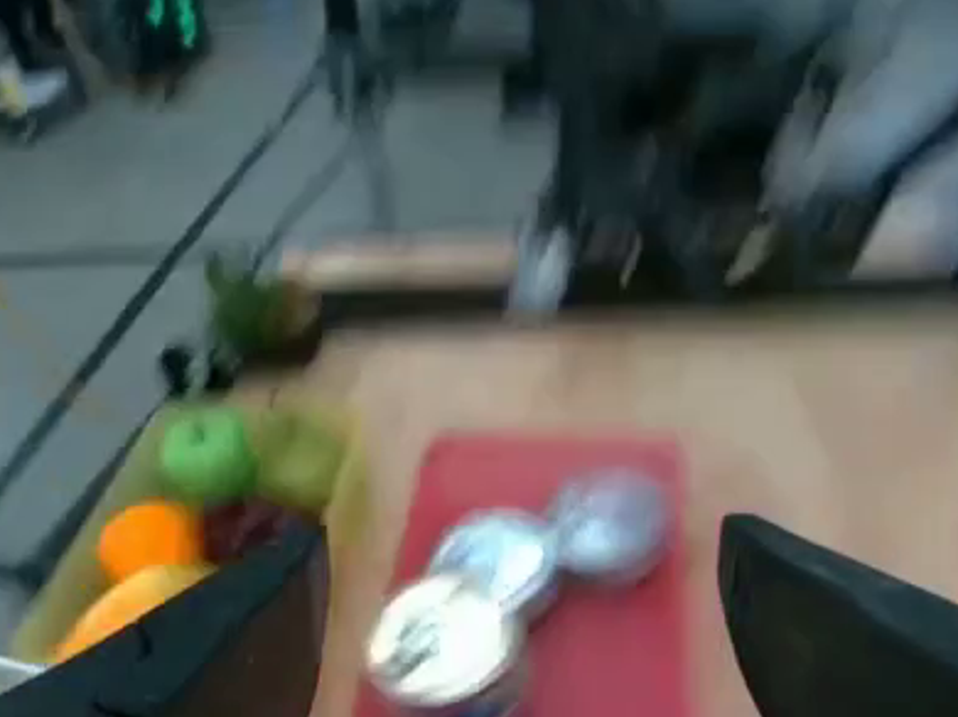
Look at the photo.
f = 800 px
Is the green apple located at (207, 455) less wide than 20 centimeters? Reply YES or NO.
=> YES.
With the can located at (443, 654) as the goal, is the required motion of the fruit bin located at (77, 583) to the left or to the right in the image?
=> Right.
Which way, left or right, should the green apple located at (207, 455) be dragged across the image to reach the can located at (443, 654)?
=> Right.
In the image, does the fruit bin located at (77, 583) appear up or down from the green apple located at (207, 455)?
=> Down.
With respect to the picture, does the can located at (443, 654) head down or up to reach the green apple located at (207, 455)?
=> Up.
